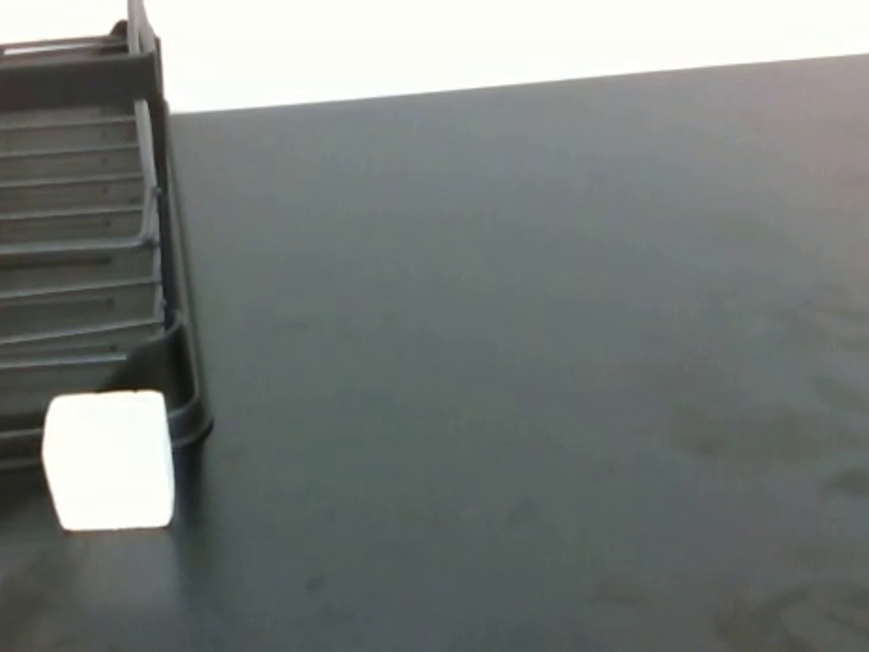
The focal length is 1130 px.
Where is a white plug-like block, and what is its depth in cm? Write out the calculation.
Pixel: (107, 444)
Opposite edges: (105, 394), (112, 529)
Apparent size = √((112 - 105)² + (529 - 394)²) = 135 px
True size ≈ 4.5 cm
Distance from the camera = focal length × true size / apparent size = 1130 × 4.5 / 135 = 37.7 cm
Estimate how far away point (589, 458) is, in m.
0.405
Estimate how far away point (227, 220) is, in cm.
53.4
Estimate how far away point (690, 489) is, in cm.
39.2
